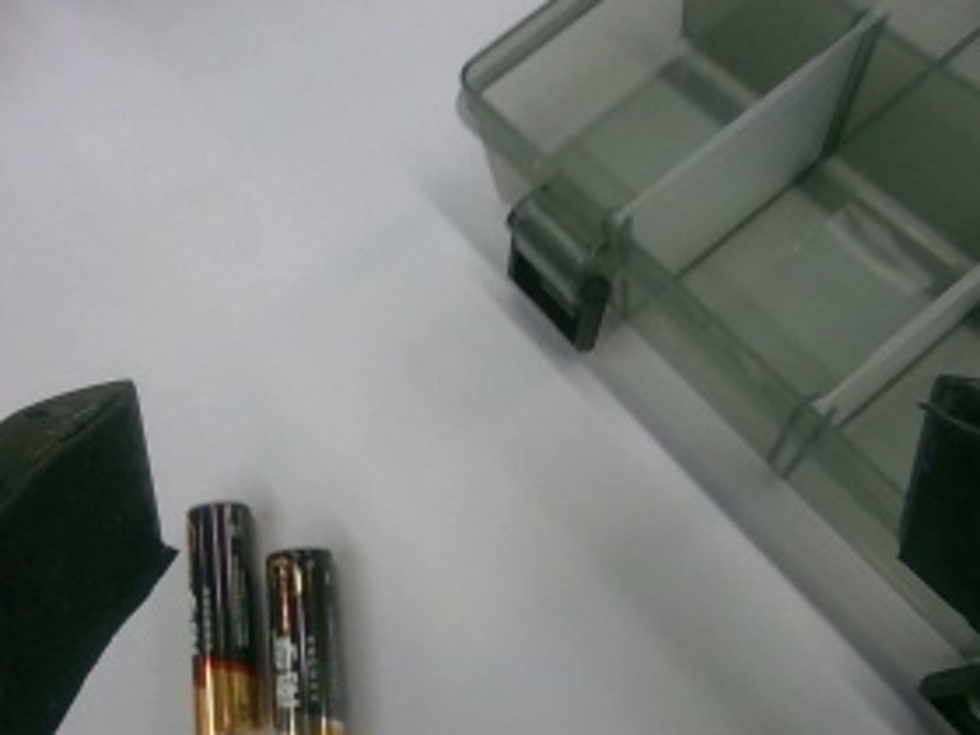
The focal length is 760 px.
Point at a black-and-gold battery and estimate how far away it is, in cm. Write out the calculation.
Position in the image: (299, 568)
Opposite edges: (275, 676), (341, 673)
Apparent span = sqrt((341 - 275)**2 + (676 - 673)**2) = 66 px
Actual span ~ 1.3 cm
Distance = focal length * actual span / apparent span = 760 * 1.3 / 66 = 15.0 cm
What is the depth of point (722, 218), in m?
0.166
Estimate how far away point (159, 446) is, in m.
0.189
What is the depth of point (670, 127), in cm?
18.8
